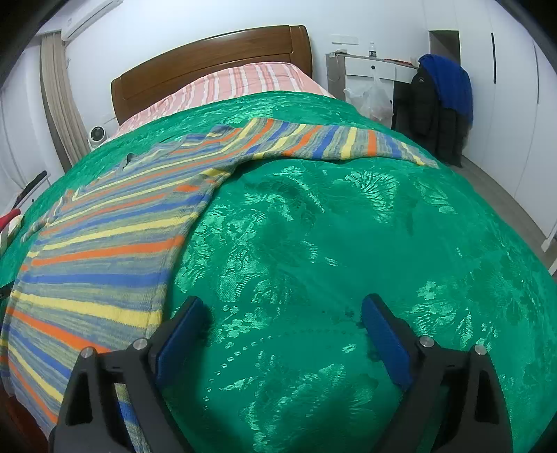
(1) Could you figure out which of point (183, 89) and point (128, 304) is farther away?
Solution: Point (183, 89)
(2) What's the distance from my viewpoint to point (338, 225) in feet?
Solution: 0.5 ft
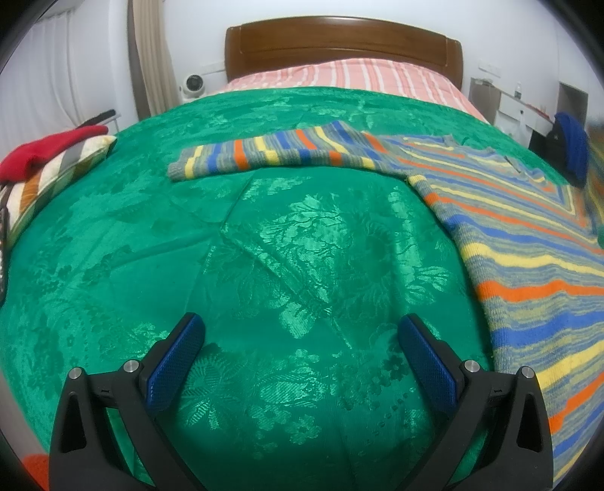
(3) Could you figure out which of point (194, 130) and point (376, 71) is farther away?
Solution: Point (376, 71)
(4) What's the distance from my viewpoint to point (201, 292) in feet?
Solution: 0.4 ft
